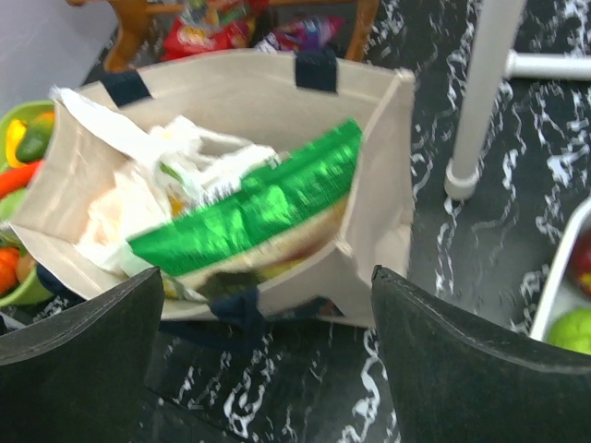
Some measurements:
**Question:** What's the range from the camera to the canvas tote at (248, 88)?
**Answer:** Around 0.358 metres.

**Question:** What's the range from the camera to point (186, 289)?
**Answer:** Around 0.299 metres.

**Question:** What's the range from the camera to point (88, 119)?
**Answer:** Around 0.355 metres.

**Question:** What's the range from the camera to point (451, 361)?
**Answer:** Around 0.086 metres.

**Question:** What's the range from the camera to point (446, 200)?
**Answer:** Around 0.507 metres.

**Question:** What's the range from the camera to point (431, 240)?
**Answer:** Around 0.492 metres.

